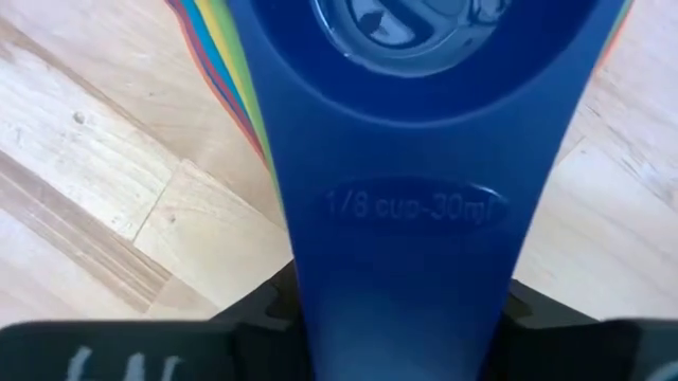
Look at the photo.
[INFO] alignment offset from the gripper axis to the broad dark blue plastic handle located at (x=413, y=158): right: 0 centimetres; up: 4 centimetres
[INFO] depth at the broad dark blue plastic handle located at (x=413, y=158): 5 centimetres
